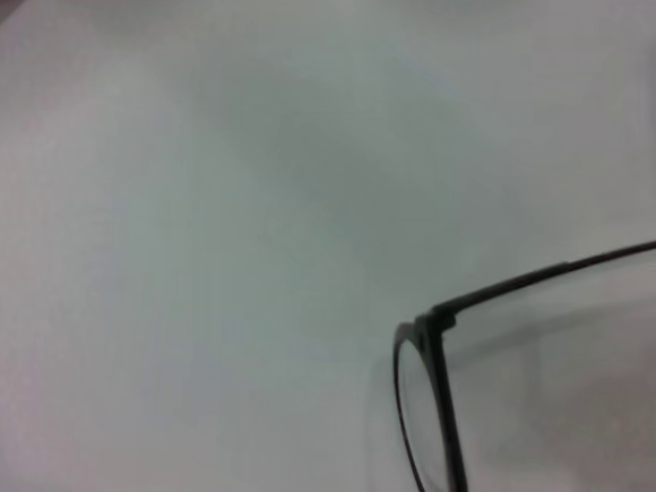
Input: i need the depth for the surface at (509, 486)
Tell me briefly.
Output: Close to 25.1cm.
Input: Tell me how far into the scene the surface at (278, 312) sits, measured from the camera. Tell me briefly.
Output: I'd say 23.6cm.
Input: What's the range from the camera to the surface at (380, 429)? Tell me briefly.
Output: 24.2cm.
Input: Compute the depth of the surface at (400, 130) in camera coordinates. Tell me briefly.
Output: Its depth is about 24.0cm.
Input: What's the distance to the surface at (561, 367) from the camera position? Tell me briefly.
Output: It's 25.1cm away.
